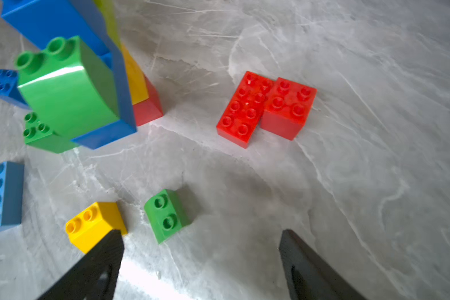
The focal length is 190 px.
<question>sideways offset the yellow brick at 92,224 vs gripper
A) right by 90 millimeters
B) left by 90 millimeters</question>
<answer>B)</answer>
<question>How far ahead of your fingertips is the loose green brick at 166,215, counting only the way the gripper faces?
A) 46 millimeters
B) 84 millimeters</question>
<answer>A)</answer>
<question>What side-to-side motion aligns the claw with the loose green brick at 166,215?
A) right by 28 millimeters
B) left by 28 millimeters</question>
<answer>B)</answer>
<question>What's the distance to the yellow brick at 92,224 from the camera position?
A) 160 millimeters
B) 101 millimeters</question>
<answer>A)</answer>
